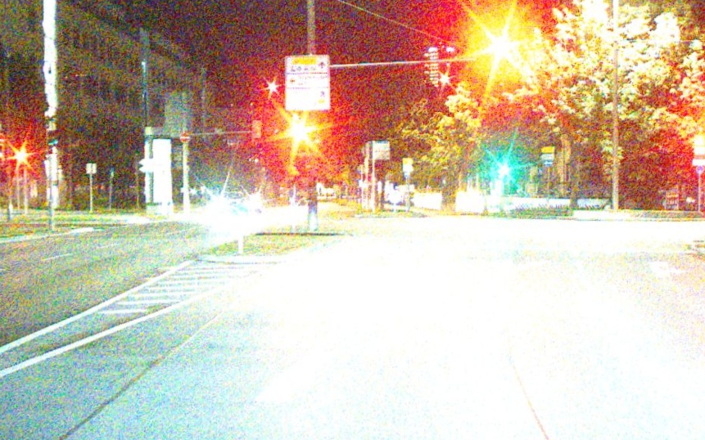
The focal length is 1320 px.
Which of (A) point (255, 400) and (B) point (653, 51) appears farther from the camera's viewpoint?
(B) point (653, 51)

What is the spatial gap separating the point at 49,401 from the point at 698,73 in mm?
67013

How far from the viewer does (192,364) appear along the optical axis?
11.9 meters

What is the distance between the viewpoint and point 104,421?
352 inches

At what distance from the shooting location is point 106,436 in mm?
8402

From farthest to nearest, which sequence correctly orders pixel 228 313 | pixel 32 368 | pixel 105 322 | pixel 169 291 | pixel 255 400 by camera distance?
pixel 169 291
pixel 228 313
pixel 105 322
pixel 32 368
pixel 255 400

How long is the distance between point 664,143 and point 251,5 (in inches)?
1443

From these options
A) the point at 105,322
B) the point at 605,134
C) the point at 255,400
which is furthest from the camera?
the point at 605,134

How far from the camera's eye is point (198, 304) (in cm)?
1803

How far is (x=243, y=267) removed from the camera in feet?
85.4

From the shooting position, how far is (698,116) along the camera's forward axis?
76.7 m

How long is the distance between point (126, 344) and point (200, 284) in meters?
8.56

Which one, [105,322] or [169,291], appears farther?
[169,291]

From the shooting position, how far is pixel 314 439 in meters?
8.43

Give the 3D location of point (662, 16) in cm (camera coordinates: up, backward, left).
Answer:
(1089, -7327, -1738)

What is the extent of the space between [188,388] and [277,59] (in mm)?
35000

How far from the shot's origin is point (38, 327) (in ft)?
49.9

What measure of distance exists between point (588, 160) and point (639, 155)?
14.6 feet

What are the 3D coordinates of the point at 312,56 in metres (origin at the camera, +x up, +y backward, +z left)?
(5.57, -47.06, 1.41)

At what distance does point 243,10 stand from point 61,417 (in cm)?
3665

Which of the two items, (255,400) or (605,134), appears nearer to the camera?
(255,400)

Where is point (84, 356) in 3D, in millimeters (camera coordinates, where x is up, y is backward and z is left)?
(-1199, -12330, 2449)

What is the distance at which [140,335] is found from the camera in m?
14.3
